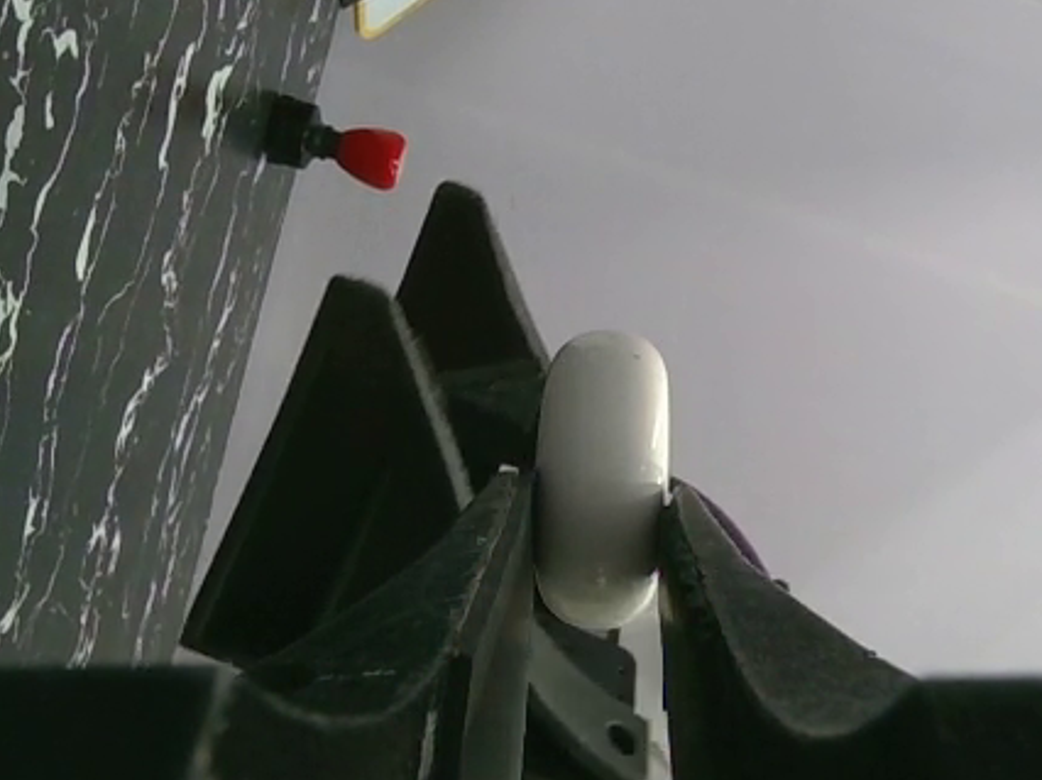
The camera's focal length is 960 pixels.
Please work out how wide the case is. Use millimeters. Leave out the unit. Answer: 19
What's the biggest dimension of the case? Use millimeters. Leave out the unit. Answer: 45
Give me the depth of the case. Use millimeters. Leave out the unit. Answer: 139
